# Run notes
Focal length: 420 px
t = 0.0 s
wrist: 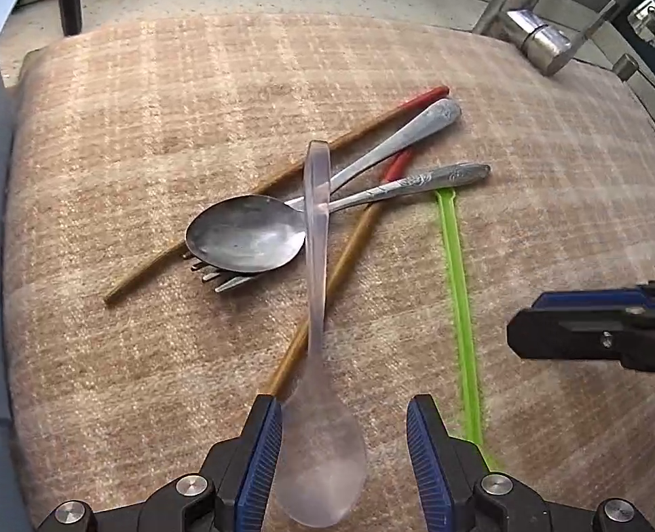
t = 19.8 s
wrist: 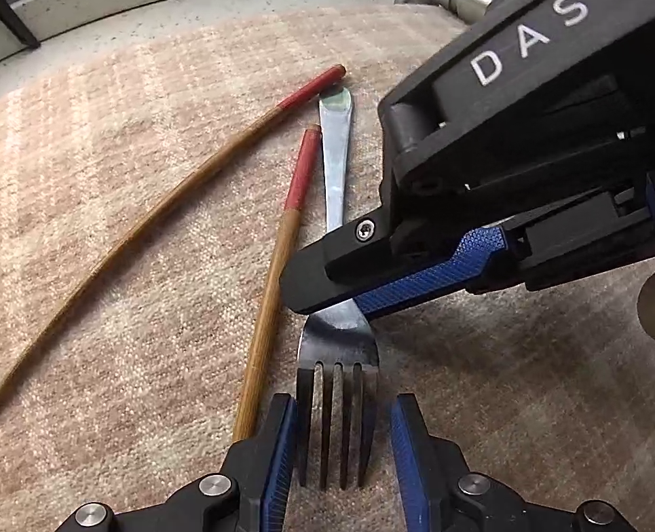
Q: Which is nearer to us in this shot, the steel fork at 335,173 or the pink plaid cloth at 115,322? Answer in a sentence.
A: Depth-wise, of the steel fork at 335,173 and the pink plaid cloth at 115,322, the nearer is the pink plaid cloth.
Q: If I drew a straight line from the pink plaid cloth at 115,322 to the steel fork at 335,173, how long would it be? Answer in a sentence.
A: The segment joining the pink plaid cloth at 115,322 and the steel fork at 335,173 has a length of 0.100 m.
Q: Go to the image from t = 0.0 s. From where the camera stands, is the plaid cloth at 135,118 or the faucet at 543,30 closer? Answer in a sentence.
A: Between the plaid cloth at 135,118 and the faucet at 543,30, the lens is nearest to the plaid cloth.
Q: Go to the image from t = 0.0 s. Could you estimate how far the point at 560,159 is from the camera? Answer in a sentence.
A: The point at 560,159 is at a depth of 0.245 m.
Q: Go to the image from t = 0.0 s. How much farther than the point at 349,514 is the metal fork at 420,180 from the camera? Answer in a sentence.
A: From the viewpoint, the metal fork at 420,180 is farther than the point at 349,514 by approximately 0.064 m.
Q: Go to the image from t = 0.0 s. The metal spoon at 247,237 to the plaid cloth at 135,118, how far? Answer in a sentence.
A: The vector from the metal spoon at 247,237 to the plaid cloth at 135,118 has a length of 0.090 m.
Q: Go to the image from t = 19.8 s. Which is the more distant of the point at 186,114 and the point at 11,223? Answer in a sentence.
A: Of the two, the point at 186,114 and the point at 11,223, the farther is the point at 186,114.
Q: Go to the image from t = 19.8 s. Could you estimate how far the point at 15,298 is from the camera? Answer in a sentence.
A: In camera coordinates, the point at 15,298 has a depth of 0.124 m.
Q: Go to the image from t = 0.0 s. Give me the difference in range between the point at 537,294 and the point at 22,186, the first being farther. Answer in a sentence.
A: Along the viewing axis, the point at 537,294 lies beyond the point at 22,186 by 0.041 m.
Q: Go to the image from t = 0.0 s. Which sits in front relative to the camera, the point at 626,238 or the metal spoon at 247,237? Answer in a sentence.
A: Depth-wise, of the point at 626,238 and the metal spoon at 247,237, the nearer is the metal spoon at 247,237.
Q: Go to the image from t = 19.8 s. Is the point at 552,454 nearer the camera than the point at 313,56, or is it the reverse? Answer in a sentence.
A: Between the point at 552,454 and the point at 313,56, the one closer to the camera is the point at 552,454.
